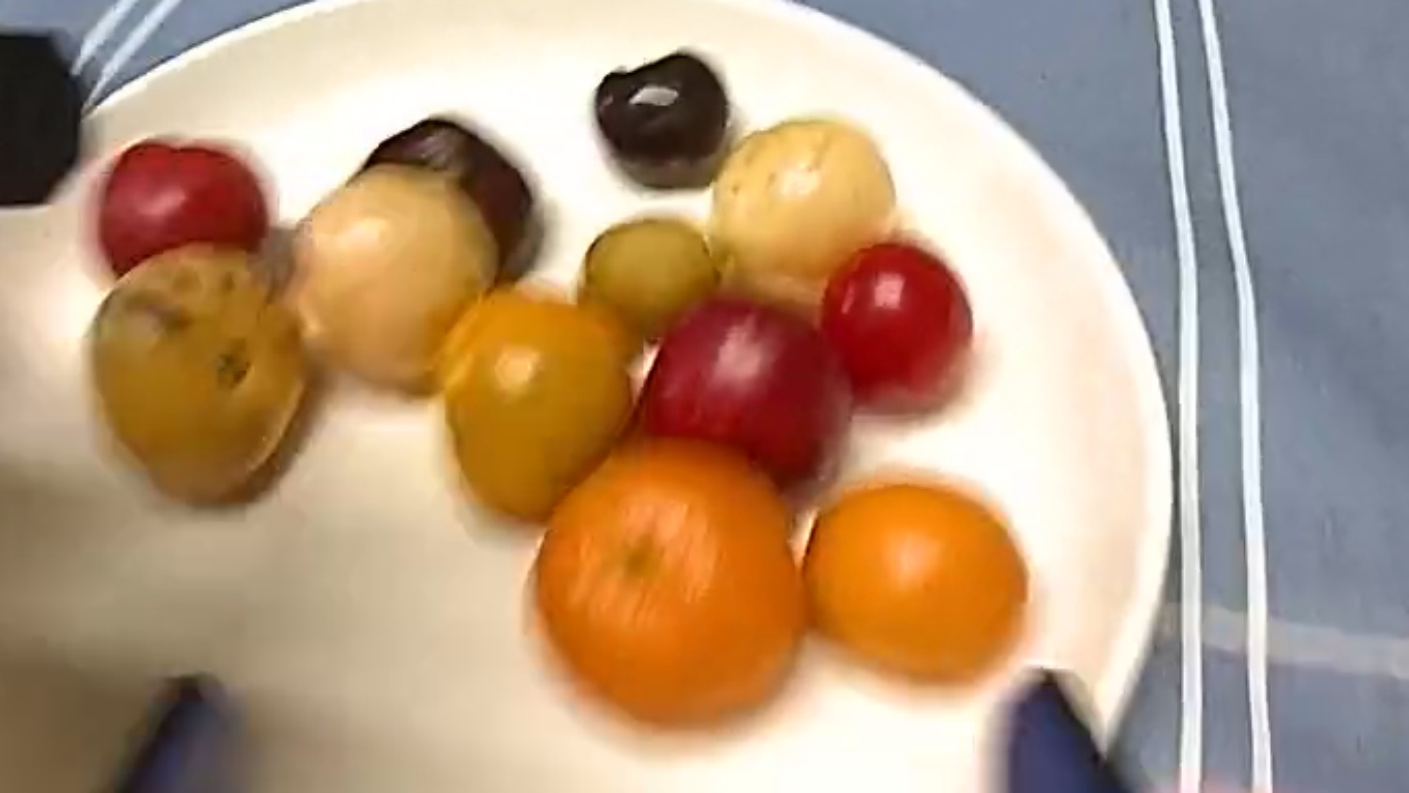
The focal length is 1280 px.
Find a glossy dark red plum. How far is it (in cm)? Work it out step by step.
Pixel: (743, 386)
Opposite edges: (654, 358), (847, 420)
Size in pixels = sqrt((847 - 654)^2 + (420 - 358)^2) = 203 px
True size: about 3.6 cm
Depth = focal length * true size / size in pixels = 1280 * 3.6 / 203 = 22.7 cm
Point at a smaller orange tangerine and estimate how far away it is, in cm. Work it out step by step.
Pixel: (915, 578)
Opposite edges: (803, 584), (1029, 584)
Size in pixels = 1029 - 803 = 226 px
True size: about 3.7 cm
Depth = focal length * true size / size in pixels = 1280 * 3.7 / 226 = 21.0 cm
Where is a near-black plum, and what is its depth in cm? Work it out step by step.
Pixel: (661, 106)
Opposite edges: (648, 65), (687, 190)
Size in pixels = sqrt((687 - 648)^2 + (190 - 65)^2) = 131 px
True size: about 3.0 cm
Depth = focal length * true size / size in pixels = 1280 * 3.0 / 131 = 29.3 cm
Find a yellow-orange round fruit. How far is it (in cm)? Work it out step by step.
Pixel: (536, 396)
Opposite edges: (458, 471), (603, 312)
Size in pixels = sqrt((603 - 458)^2 + (471 - 312)^2) = 215 px
True size: about 3.9 cm
Depth = focal length * true size / size in pixels = 1280 * 3.9 / 215 = 23.2 cm
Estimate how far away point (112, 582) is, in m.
0.238
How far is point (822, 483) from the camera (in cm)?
24.0
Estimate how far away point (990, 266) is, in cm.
25.7
